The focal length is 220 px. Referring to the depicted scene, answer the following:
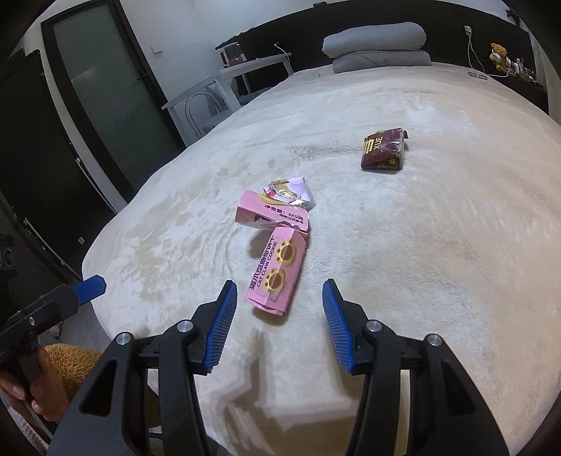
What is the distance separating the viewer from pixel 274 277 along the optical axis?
15.3 cm

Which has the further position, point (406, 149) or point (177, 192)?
point (177, 192)

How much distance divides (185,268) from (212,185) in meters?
0.159

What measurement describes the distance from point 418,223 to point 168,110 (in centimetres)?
164.5

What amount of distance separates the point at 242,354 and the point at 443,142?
34.0 centimetres

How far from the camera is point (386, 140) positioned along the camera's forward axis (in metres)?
0.210

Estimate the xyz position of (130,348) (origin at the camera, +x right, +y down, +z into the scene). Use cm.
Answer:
(-5.5, 4.4, 5.8)

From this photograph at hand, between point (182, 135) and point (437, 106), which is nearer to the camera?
point (437, 106)

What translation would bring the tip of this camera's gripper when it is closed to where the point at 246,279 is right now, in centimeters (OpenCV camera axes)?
(-3.1, 0.6, 6.8)

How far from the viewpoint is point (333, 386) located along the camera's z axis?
0.370 feet

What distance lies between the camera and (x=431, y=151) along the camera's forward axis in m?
0.203

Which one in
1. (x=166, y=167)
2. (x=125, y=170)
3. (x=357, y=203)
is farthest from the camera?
(x=125, y=170)

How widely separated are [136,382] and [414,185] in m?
0.247

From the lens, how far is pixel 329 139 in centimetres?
29.2

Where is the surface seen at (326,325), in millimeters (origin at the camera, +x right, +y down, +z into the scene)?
(35, 66, 142)

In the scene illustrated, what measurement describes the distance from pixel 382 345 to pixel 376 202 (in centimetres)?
14.8

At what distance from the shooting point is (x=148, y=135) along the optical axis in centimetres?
120.8

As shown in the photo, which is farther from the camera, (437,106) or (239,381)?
(437,106)

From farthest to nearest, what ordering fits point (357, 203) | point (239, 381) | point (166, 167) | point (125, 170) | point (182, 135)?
point (182, 135) → point (125, 170) → point (166, 167) → point (357, 203) → point (239, 381)

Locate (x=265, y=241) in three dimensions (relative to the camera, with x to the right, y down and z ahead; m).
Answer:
(-0.012, 0.008, 0.218)

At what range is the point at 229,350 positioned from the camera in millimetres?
156

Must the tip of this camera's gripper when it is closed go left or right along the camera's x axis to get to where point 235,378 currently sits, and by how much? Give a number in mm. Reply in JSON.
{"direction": "left", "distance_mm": 34}

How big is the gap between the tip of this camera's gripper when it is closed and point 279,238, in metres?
0.048

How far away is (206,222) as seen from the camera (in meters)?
0.282

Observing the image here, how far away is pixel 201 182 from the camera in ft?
1.190

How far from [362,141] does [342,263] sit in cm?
19.4

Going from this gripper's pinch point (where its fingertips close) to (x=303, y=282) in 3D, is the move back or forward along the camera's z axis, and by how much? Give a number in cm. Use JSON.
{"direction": "forward", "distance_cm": 4.2}
